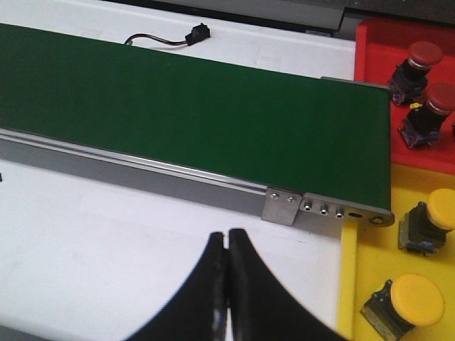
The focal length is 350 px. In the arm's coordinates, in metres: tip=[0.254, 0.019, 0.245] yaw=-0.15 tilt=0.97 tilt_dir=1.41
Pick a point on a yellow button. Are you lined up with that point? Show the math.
Yellow button: pixel (417, 300)
Spot straight below the gripper: below the image
Offset right in the image ≈ 0.137 m
Offset up in the image ≈ 0.025 m
Image right, in the arm's axes = (cos(yaw), sin(yaw)) = (cos(-0.15), sin(-0.15)) = (0.989, -0.149)
Image up, in the arm's axes = (-sin(yaw), cos(yaw)) = (0.149, 0.989)
Move = offset right × image right + offset up × image up = 0.137 × (0.989, -0.149) + 0.025 × (0.149, 0.989) = (0.139, 0.004) m
Goal = tip + move = (0.254, 0.019) + (0.139, 0.004) = (0.393, 0.023) m
Distance to move = √(0.139² + 0.004²) = 0.139 m
Lined up (within 0.02 m)? 0.139 ≥ 0.02, so no
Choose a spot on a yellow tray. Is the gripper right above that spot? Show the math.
Yellow tray: pixel (372, 257)
Spot straight below the gripper: below the image
Offset right in the image ≈ 0.142 m
Offset up in the image ≈ 0.083 m
Image right, in the arm's axes = (cos(yaw), sin(yaw)) = (cos(-0.15), sin(-0.15)) = (0.989, -0.149)
Image up, in the arm's axes = (-sin(yaw), cos(yaw)) = (0.149, 0.989)
Move = offset right × image right + offset up × image up = 0.142 × (0.989, -0.149) + 0.083 × (0.149, 0.989) = (0.153, 0.061) m
Goal = tip + move = (0.254, 0.019) + (0.153, 0.061) = (0.407, 0.080) m
Distance to move = √(0.153² + 0.061²) = 0.165 m
Lined up (within 0.02 m)? 0.165 ≥ 0.02, so no
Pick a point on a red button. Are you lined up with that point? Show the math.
Red button: pixel (425, 53)
Spot straight below the gripper: below the image
Offset right in the image ≈ 0.228 m
Offset up in the image ≈ 0.292 m
Image right, in the arm's axes = (cos(yaw), sin(yaw)) = (cos(-0.15), sin(-0.15)) = (0.989, -0.149)
Image up, in the arm's axes = (-sin(yaw), cos(yaw)) = (0.149, 0.989)
Move = offset right × image right + offset up × image up = 0.228 × (0.989, -0.149) + 0.292 × (0.149, 0.989) = (0.269, 0.255) m
Goal = tip + move = (0.254, 0.019) + (0.269, 0.255) = (0.523, 0.274) m
Distance to move = √(0.269² + 0.255²) = 0.371 m
Lined up (within 0.02 m)? 0.371 ≥ 0.02, so no
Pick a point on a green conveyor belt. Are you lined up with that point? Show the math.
Green conveyor belt: pixel (302, 134)
Spot straight below the gripper: below the image
Offset right in the image ≈ 0.074 m
Offset up in the image ≈ 0.184 m
Image right, in the arm's axes = (cos(yaw), sin(yaw)) = (cos(-0.15), sin(-0.15)) = (0.989, -0.149)
Image up, in the arm's axes = (-sin(yaw), cos(yaw)) = (0.149, 0.989)
Move = offset right × image right + offset up × image up = 0.074 × (0.989, -0.149) + 0.184 × (0.149, 0.989) = (0.101, 0.171) m
Goal = tip + move = (0.254, 0.019) + (0.101, 0.171) = (0.355, 0.190) m
Distance to move = √(0.101² + 0.171²) = 0.199 m
Lined up (within 0.02 m)? 0.199 ≥ 0.02, so no
